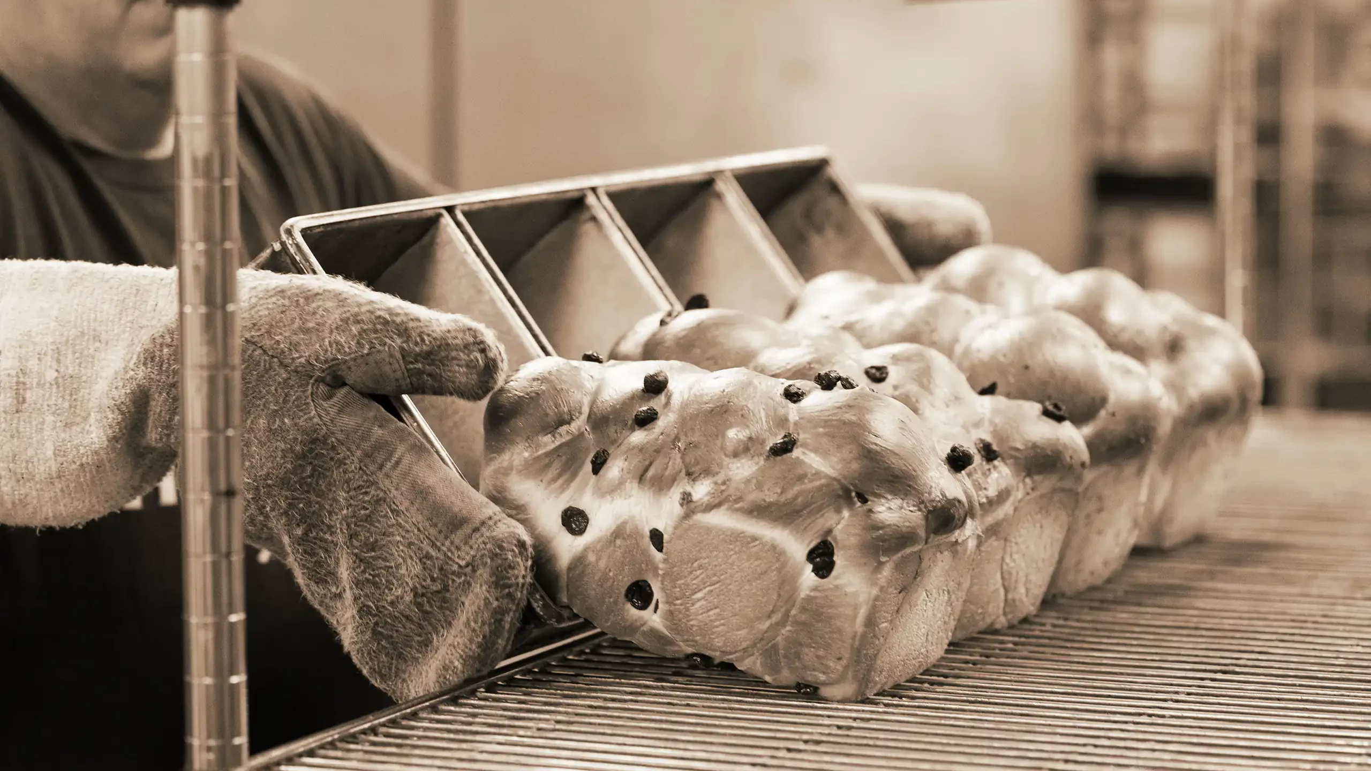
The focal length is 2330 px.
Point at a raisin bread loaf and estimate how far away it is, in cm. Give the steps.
Position in the image: (737, 518)
Endpoints: (486, 439), (967, 583)
Size in the image = √((967 - 486)² + (583 - 439)²) = 502 px
True size ≈ 26.3 cm
Distance from the camera = focal length · true size / size in the image = 2330 · 26.3 / 502 = 122.1 cm
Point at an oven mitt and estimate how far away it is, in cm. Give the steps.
Position in the image: (927, 221)
Endpoints: (857, 195), (990, 239)
Size in the image = √((990 - 857)² + (239 - 195)²) = 140 px
True size ≈ 11.1 cm
Distance from the camera = focal length · true size / size in the image = 2330 · 11.1 / 140 = 184.7 cm
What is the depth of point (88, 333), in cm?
122.2
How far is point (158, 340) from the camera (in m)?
1.201
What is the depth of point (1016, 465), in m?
1.328
